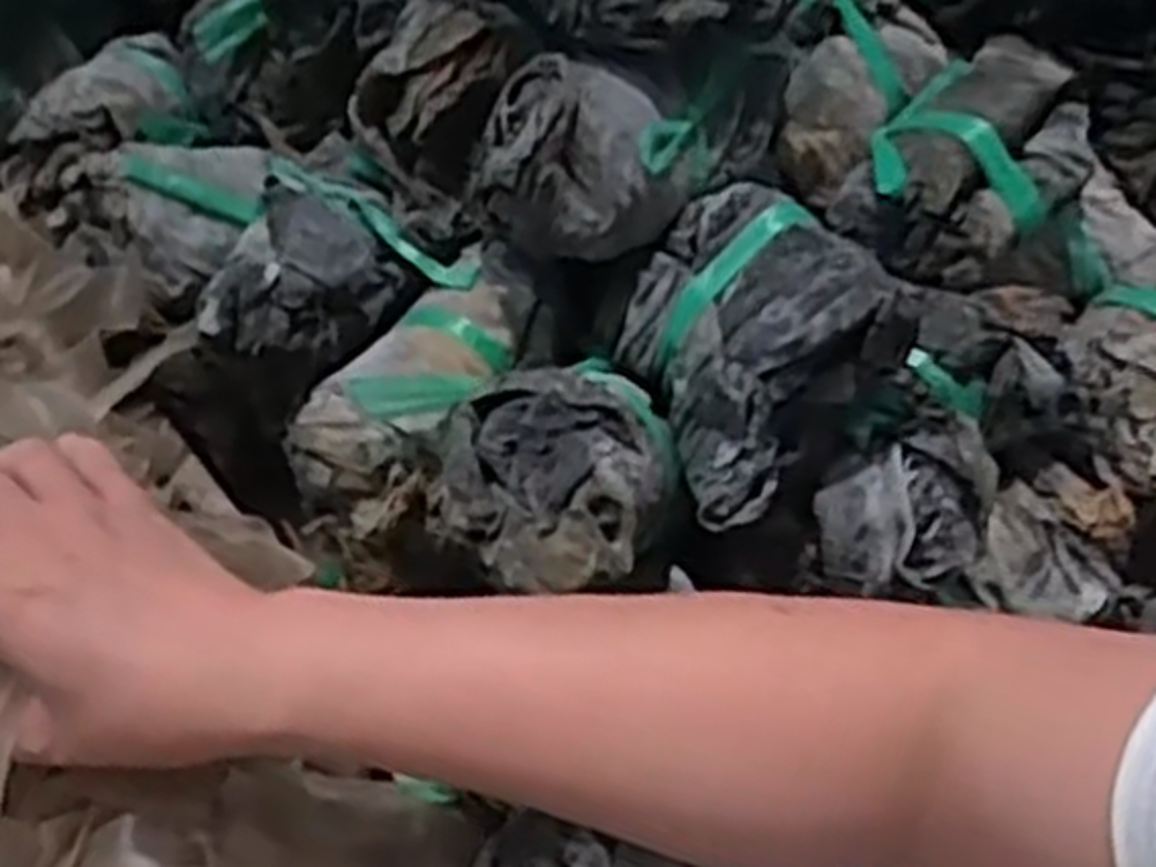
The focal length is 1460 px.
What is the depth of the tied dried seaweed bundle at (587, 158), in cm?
52.8
